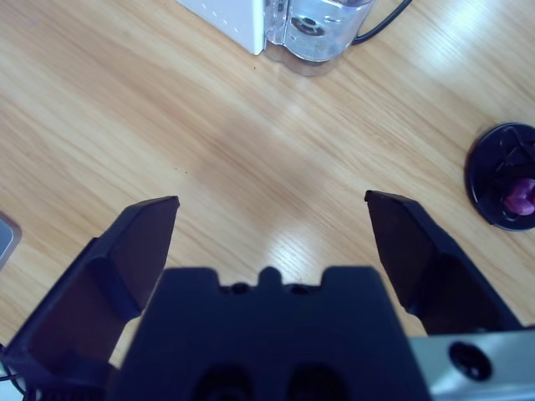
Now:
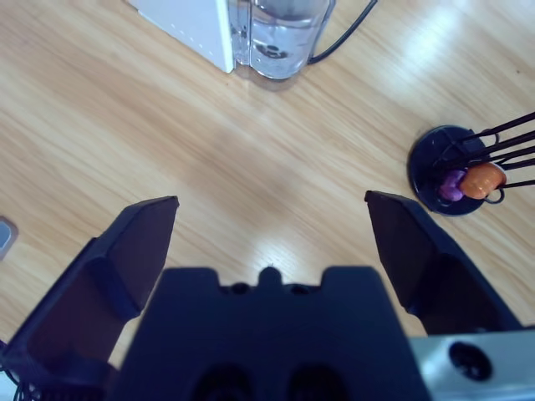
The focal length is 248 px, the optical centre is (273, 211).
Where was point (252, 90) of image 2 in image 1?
[284, 75]
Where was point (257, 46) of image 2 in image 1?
[293, 19]
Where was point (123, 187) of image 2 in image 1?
[134, 186]
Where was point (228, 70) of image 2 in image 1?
[256, 51]
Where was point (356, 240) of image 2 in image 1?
hidden
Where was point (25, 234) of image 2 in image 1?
[29, 236]
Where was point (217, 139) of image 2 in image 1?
[241, 133]
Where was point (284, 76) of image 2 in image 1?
[323, 58]
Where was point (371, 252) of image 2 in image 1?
hidden
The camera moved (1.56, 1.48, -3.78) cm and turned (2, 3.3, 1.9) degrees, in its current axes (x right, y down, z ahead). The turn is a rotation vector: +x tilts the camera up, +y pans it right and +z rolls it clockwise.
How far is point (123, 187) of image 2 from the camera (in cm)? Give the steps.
Same point in image 1: (134, 186)
Lens distortion: small
Corrected for the turn = (134, 186) rotated by (-2, -3.3, -1.9) degrees = (114, 199)
Disparity in y = 199 - 187 = 12 px
Pixels from centre = 199 - 211 = -12 px
Depth = (focal length * move down - pixels from centre * move ahead) / disparity = (248 * 1.48 - (-12) * (-3.78)) / 12 = (367.04 - 45.36) / 12 = 321.68 / 12 = 26.8 cm
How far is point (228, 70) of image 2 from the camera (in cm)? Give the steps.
Same point in image 1: (256, 51)
Lens distortion: small
Corrected for the turn = (256, 51) rotated by (-2, -3.3, -1.9) degrees = (237, 63)
Disparity in x = 237 - 228 = 9 px, too small to triangulate
Depth ≈ 27.7 cm
